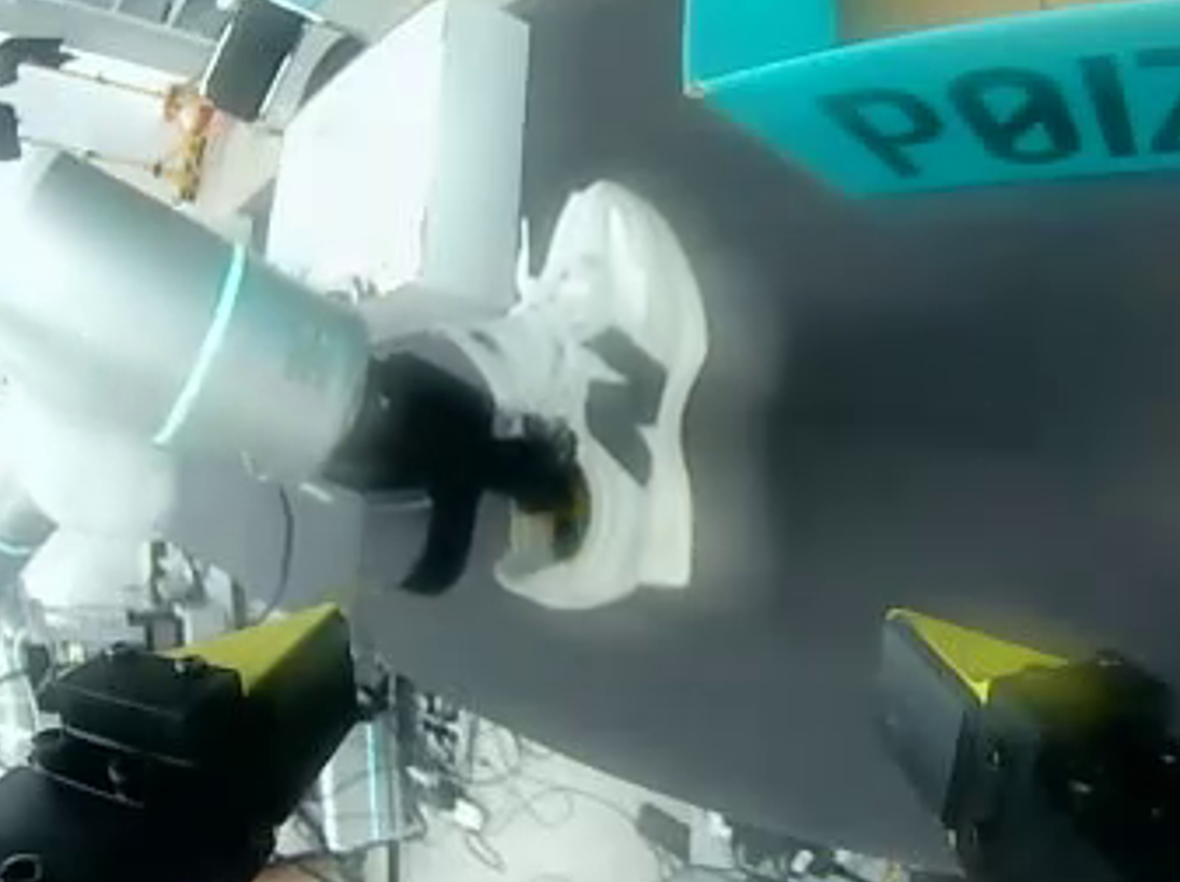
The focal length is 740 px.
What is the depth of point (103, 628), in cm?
294.8
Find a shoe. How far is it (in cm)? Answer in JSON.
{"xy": [597, 355], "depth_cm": 45.8}
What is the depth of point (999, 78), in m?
0.255
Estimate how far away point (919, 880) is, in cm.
84.3
